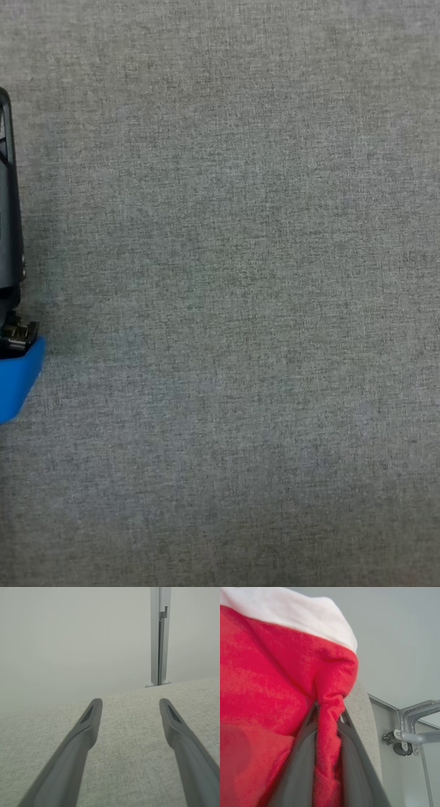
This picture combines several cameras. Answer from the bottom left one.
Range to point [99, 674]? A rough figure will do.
53cm
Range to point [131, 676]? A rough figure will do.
54cm
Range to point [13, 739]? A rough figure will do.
18cm
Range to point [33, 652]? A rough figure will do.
48cm
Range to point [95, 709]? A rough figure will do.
10cm
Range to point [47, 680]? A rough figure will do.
52cm
